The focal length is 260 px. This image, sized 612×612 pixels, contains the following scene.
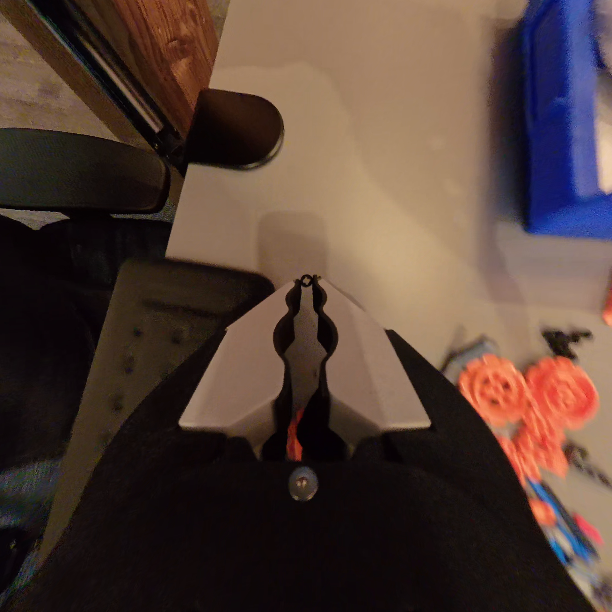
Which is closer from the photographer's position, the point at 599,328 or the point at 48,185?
the point at 599,328

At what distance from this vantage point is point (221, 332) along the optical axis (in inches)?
3.67

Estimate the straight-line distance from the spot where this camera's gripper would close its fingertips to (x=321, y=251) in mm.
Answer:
38

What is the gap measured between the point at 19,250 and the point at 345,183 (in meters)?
0.254

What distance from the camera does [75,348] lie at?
0.174 meters

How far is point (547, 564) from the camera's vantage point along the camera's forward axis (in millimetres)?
43

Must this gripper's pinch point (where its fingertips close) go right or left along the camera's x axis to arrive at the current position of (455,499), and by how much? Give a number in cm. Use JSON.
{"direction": "right", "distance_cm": 2.7}

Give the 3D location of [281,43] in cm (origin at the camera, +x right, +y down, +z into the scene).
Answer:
(-1.9, -20.8, 20.4)

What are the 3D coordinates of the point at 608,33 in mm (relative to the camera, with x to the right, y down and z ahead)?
(173, -156, 147)

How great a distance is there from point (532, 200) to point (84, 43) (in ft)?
1.054

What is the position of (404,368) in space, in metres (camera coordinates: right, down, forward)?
(0.031, 0.019, 0.079)

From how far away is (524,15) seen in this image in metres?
0.205

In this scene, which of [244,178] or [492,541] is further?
[244,178]

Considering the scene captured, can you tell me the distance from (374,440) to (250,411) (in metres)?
0.031

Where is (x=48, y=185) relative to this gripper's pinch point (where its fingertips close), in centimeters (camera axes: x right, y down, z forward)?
(-28.8, -12.0, 13.4)

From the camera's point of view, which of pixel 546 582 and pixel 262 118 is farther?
pixel 262 118

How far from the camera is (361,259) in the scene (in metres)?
0.179

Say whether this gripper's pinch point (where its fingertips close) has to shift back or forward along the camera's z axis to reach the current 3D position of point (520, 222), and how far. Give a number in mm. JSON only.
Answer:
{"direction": "forward", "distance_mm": 29}

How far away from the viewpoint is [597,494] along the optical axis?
0.156m

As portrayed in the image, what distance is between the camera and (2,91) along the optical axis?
1031mm

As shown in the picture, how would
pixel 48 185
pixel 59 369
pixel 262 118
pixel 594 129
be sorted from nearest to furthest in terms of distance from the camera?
pixel 594 129 → pixel 59 369 → pixel 262 118 → pixel 48 185

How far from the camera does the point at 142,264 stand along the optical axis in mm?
161

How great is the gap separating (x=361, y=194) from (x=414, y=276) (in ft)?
0.229

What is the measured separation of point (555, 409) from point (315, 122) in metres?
0.248

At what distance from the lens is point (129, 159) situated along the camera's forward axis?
291mm

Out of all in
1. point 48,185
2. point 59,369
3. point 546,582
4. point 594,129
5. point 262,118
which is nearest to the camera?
point 546,582

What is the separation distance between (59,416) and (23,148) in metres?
0.331
